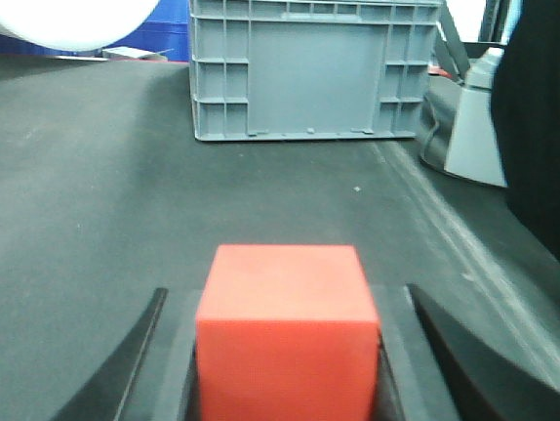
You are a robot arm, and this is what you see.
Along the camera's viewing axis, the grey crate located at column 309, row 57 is 79 cm out.
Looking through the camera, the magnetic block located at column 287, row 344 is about 9 cm away.
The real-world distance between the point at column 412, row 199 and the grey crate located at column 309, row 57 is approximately 29 cm.
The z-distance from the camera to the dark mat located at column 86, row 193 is 64 cm.
